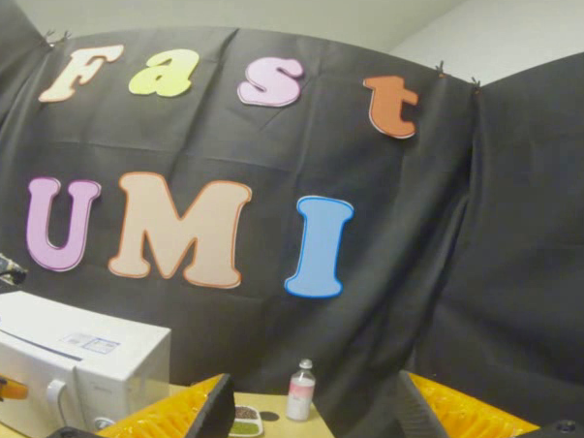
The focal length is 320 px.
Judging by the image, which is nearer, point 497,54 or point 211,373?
point 211,373

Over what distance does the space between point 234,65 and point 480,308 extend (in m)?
1.127

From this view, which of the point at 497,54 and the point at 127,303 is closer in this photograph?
the point at 127,303

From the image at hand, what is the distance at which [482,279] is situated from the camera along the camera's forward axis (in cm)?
71.6

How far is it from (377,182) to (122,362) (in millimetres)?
812

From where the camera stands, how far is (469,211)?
84.4 cm

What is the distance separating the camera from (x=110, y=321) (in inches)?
22.18

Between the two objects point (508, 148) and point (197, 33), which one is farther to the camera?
point (197, 33)

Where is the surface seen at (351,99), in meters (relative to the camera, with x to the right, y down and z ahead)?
(0.182, -0.442, 0.924)

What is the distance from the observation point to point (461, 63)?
3.978 feet

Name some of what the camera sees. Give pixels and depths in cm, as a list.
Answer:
- little dish (245, 423): 58.6 cm
- small bottle (300, 391): 65.6 cm
- microwave (89, 358): 34.9 cm

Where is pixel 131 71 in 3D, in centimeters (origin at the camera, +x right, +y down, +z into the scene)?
(-55.4, -58.6, 84.6)

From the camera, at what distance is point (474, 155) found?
2.888ft

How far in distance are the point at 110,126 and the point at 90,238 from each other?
393 millimetres

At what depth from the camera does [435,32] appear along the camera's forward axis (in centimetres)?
150.1

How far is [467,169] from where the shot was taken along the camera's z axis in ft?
2.918

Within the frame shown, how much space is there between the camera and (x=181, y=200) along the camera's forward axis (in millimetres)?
822

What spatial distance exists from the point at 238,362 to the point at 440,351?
596 mm
